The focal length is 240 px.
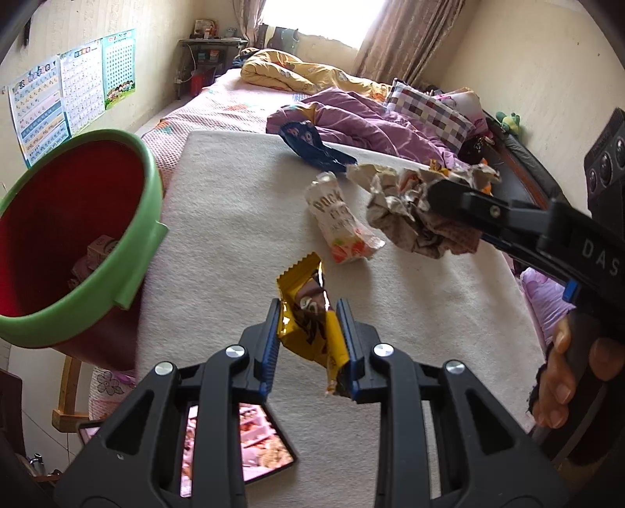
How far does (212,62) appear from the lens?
1.907 metres

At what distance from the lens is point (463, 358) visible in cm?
19.6

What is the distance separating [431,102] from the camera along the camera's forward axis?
132.4 centimetres

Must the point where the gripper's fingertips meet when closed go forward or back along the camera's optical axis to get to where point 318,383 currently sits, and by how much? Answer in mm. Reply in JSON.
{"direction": "forward", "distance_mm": 26}

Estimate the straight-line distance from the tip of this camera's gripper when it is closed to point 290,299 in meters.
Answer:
0.024

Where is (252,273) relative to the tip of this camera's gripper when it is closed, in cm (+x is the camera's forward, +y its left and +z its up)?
(6.7, 4.9, 1.1)

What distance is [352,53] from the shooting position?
200.2 cm

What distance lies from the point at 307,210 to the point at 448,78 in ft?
9.922

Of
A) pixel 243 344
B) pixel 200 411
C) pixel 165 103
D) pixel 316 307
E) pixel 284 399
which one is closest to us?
pixel 200 411

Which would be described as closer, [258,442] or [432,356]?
[258,442]

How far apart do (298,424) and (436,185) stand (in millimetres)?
173

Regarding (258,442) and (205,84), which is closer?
(258,442)

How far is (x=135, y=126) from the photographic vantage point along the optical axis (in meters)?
1.461

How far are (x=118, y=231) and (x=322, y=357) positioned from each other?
1.084ft

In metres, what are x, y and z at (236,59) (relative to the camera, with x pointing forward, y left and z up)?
(1.677, 0.695, 1.726)

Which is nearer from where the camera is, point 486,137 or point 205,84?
point 486,137

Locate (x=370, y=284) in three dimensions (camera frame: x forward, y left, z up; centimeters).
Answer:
(22.5, -5.8, -3.8)

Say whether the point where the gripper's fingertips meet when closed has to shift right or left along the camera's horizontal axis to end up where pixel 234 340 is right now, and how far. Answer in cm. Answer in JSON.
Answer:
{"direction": "left", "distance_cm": 5.6}

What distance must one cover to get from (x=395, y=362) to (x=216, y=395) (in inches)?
2.21

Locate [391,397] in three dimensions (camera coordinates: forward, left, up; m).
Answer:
(0.054, -0.022, -0.042)

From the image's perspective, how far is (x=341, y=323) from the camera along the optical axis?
0.095 m

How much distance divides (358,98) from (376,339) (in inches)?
54.91

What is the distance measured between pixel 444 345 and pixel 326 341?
17.8 centimetres

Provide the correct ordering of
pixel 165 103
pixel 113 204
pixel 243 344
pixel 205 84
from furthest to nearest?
pixel 205 84 > pixel 165 103 > pixel 113 204 > pixel 243 344

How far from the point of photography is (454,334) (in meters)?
0.212

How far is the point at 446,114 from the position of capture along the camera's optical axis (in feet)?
4.327

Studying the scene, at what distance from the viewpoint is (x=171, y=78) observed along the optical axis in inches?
66.97
